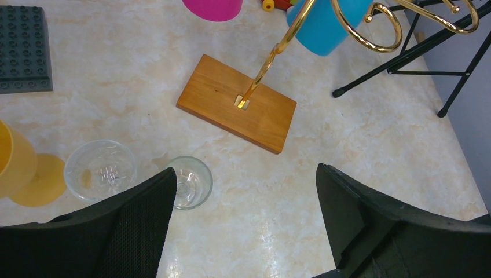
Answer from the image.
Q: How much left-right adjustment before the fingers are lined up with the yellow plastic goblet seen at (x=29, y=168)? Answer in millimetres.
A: 229 mm to the left
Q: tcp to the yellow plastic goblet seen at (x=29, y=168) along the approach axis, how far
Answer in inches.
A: 2.4 in
